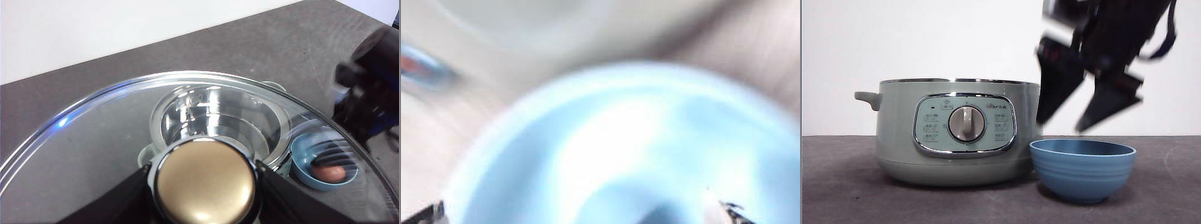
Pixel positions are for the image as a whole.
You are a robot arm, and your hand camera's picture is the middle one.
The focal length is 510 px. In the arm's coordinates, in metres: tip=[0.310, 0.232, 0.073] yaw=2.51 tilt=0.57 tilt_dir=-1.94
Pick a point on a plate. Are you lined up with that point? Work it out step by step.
Plate: at (549, 186)
Going straight down, the gripper lands at: (601, 214)
Gap right in the picture ≈ -0.016 m
Gap up in the picture ≈ 0.009 m
Picture right, in the arm's axes = (cos(yaw), sin(yaw)) = (cos(2.51), sin(2.51)) = (-0.807, 0.590)
Picture up, in the arm's axes = (-sin(yaw), cos(yaw)) = (-0.590, -0.807)
Move = gap right × picture right + gap up × picture up = -0.016 × (-0.807, 0.590) + 0.009 × (-0.590, -0.807) = (0.008, -0.017) m
Target = tip + move = (0.310, 0.232) + (0.008, -0.017) = (0.318, 0.215) m
Distance to move = √(0.008² + (-0.017)²) = 0.019 m
Lined up (within 0.02 m)? 0.019 < 0.02, so yes
